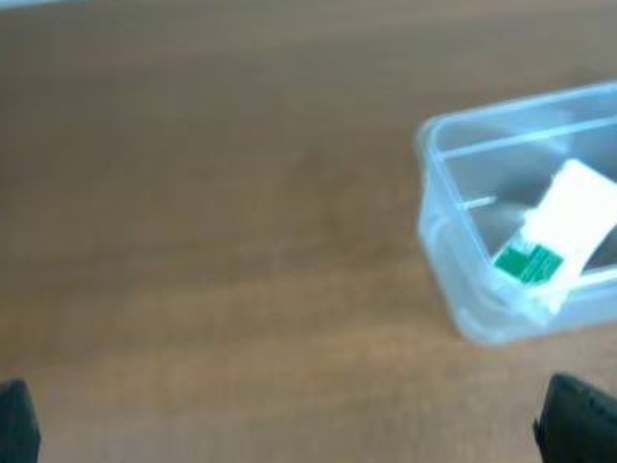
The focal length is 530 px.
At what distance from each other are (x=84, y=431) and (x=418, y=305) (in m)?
0.237

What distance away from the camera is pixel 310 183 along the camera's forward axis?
0.440 meters

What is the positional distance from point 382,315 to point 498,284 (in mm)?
106

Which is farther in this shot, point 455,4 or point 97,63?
point 455,4

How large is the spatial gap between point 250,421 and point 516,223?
0.247 metres

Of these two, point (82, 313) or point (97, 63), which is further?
point (97, 63)

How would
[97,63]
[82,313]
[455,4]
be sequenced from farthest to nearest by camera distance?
[455,4] > [97,63] > [82,313]

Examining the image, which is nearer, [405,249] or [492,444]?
[492,444]

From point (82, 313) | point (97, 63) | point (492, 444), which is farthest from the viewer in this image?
point (97, 63)

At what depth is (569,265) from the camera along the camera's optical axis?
1.132ft

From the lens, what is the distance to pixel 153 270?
39.6 centimetres

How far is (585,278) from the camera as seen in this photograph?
0.927 ft

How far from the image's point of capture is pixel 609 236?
401 mm

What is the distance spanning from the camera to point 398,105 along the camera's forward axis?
1.599ft

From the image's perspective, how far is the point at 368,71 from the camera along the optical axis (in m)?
0.515

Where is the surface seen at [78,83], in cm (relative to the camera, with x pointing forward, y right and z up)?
(52.1, -23.5, 15.1)

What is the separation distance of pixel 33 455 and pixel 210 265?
0.998ft

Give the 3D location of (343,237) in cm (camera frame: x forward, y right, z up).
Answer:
(40.7, 2.7, -0.5)

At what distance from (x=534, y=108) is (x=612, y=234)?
0.128m

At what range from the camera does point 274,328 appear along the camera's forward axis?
0.367 metres

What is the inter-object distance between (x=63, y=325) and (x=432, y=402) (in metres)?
0.261

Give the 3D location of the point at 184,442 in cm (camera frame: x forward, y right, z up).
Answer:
(32.6, -7.8, -13.2)

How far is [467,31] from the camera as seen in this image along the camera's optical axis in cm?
54.6
